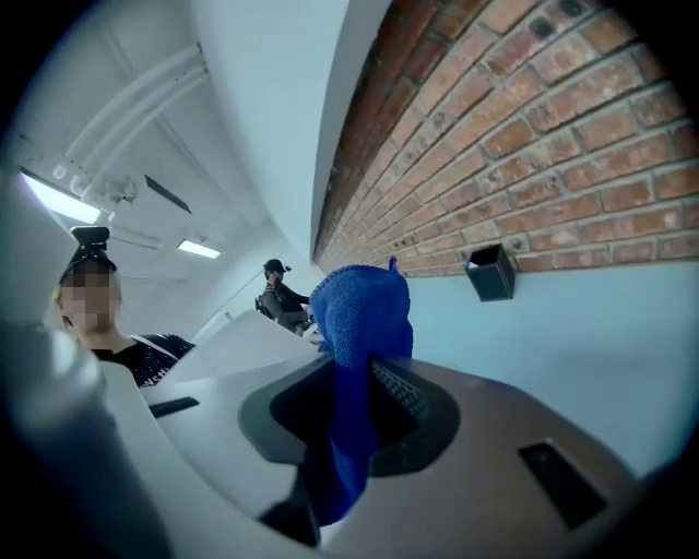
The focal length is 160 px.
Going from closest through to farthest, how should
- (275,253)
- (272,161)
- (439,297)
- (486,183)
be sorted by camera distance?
(486,183)
(439,297)
(272,161)
(275,253)

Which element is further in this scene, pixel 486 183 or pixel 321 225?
pixel 321 225

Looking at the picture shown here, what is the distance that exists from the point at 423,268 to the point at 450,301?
266 mm

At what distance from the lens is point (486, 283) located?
346 millimetres

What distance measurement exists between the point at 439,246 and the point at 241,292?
4.301 m

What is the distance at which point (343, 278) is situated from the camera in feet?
0.393

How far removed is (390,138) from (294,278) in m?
4.028

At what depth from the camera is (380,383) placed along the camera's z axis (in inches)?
3.30

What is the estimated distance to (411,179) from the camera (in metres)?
0.454

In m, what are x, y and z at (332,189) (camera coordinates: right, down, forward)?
(-0.109, -0.488, 0.876)

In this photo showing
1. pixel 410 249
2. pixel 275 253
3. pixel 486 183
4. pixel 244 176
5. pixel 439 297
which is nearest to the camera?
pixel 486 183

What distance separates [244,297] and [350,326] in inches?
174.55

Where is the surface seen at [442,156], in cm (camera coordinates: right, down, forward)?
(22.5, -29.4, 32.7)

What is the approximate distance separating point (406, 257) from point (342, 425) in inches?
30.69

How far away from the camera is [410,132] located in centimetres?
33.9

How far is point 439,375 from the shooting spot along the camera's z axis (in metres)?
0.067

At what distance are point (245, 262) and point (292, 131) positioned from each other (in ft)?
12.868

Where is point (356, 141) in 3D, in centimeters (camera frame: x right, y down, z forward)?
(1.7, -47.0, 48.8)

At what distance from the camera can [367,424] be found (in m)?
0.085

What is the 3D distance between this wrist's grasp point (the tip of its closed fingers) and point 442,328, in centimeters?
44.4

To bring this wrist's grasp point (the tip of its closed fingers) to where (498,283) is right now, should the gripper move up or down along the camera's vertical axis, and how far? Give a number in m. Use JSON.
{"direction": "up", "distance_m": 0.033}

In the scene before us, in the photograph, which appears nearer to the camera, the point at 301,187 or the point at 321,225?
the point at 301,187

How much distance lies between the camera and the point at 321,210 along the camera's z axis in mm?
1122

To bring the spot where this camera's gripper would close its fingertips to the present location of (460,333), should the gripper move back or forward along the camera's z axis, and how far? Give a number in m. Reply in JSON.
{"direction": "forward", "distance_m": 0.269}

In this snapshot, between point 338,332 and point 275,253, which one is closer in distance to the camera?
point 338,332

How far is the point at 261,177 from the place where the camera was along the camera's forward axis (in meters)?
1.341

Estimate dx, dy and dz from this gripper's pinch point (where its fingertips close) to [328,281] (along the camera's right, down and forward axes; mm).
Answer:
(-11, -49, 16)
